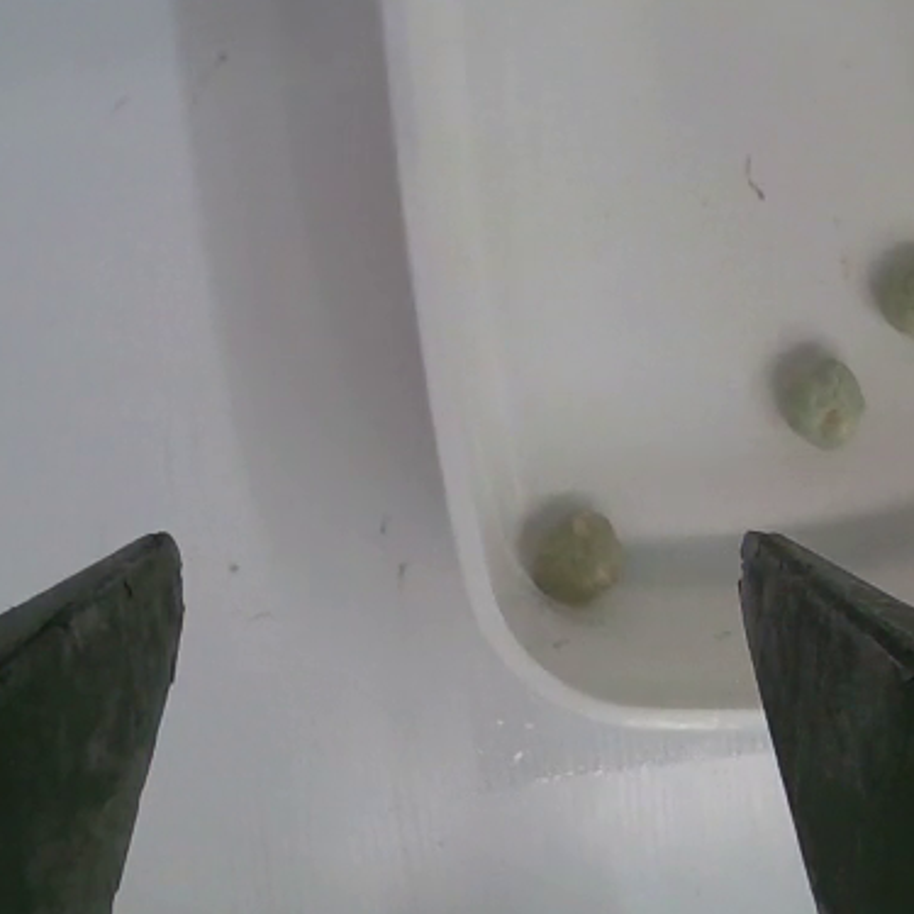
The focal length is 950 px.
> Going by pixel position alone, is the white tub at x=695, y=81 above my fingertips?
yes
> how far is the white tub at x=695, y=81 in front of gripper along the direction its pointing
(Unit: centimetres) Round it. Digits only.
26
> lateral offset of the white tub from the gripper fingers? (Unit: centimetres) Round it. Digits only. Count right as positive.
+9
